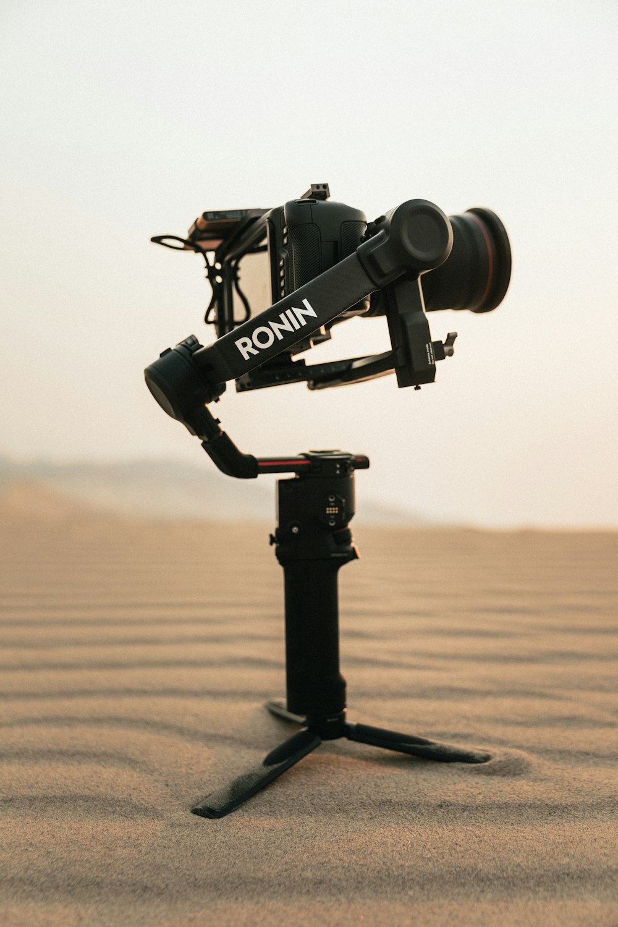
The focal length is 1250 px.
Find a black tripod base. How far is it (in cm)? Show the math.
Pixel: (310, 743)
Opposite edges: (194, 808), (488, 754)
Apparent size = sqrt((488 - 194)^2 + (808 - 754)^2) = 299 px
Physical size ≈ 22.0 cm
Depth = focal length * physical size / apparent size = 1250 * 22.0 / 299 = 92.0 cm
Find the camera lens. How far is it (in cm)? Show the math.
Pixel: (471, 265)
Opposite edges: (452, 308), (495, 213)
Apparent size = sqrt((495 - 452)^2 + (308 - 213)^2) = 104 px
Physical size ≈ 7.4 cm
Depth = focal length * physical size / apparent size = 1250 * 7.4 / 104 = 88.9 cm
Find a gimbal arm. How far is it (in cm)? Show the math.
Pixel: (292, 322)
Opposite edges: (172, 416), (442, 213)
Apparent size = sqrt((442 - 172)^2 + (416 - 213)^2) = 338 px
Physical size ≈ 22.4 cm
Depth = focal length * physical size / apparent size = 1250 * 22.4 / 338 = 82.8 cm
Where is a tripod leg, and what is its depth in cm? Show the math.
Pixel: (410, 744)
Opposite edges: (343, 730), (486, 761)
Apparent size = sqrt((486 - 343)^2 + (761 - 730)^2) = 146 px
Physical size ≈ 10.8 cm
Depth = focal length * physical size / apparent size = 1250 * 10.8 / 146 = 92.5 cm
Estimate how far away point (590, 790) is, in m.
0.875
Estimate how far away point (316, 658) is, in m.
0.925
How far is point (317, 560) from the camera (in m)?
0.916
